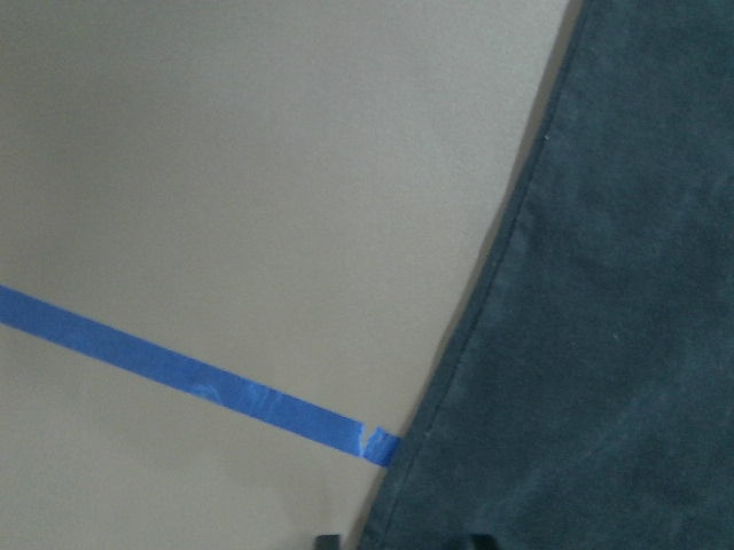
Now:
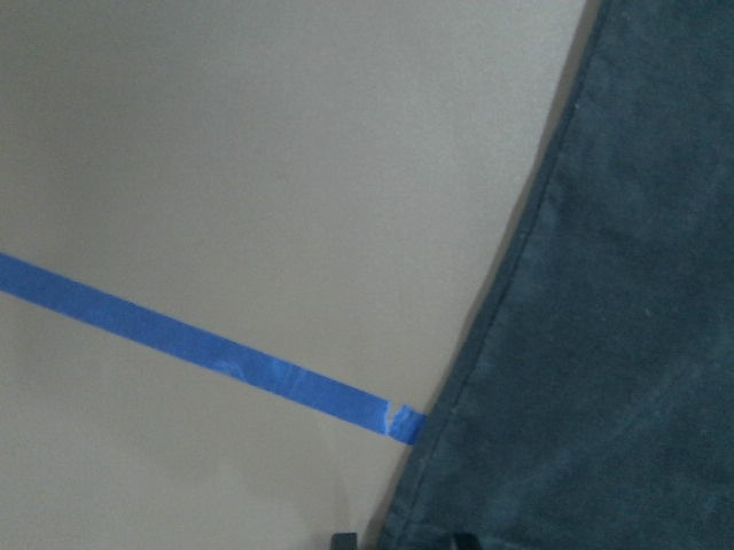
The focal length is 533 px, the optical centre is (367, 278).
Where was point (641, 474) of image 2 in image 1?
[610, 495]
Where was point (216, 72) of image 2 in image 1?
[195, 102]
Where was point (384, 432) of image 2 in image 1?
[359, 454]
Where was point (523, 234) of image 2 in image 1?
[495, 261]
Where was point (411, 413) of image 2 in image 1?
[385, 435]
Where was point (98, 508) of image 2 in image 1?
[74, 530]
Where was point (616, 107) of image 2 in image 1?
[585, 138]
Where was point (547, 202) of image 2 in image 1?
[519, 230]
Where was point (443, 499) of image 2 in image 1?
[416, 520]
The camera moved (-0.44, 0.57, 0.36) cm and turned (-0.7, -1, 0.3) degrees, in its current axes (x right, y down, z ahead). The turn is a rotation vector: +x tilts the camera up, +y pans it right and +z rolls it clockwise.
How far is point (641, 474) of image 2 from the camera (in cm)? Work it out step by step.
Same point in image 1: (610, 495)
Lens distortion: small
Without the rotation = (610, 495) rotated by (0.7, 1, -0.3) degrees = (621, 488)
Disparity in x = 621 - 641 = -20 px
Pixels from centre = 621 - 367 = 254 px
Depth = (focal length × move right - pixels from centre × move ahead) / disparity = (533 × (-0.44) - 254 × 0.36) / (-20) = (-234.52 - 91.44) / (-20) = -325.96 / (-20) = 16.3 cm
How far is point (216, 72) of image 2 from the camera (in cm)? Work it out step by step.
Same point in image 1: (195, 102)
Lens distortion: small
Without the rotation = (195, 102) rotated by (0.7, 1, -0.3) degrees = (204, 97)
Disparity in y = 97 - 72 = 25 px
Pixels from centre = 97 - 278 = -181 px
Depth = (focal length × move down - pixels from centre × move ahead) / disparity = (533 × 0.57 - (-181) × 0.36) / 25 = (303.81 - (-65.16)) / 25 = 368.97 / 25 = 14.8 cm
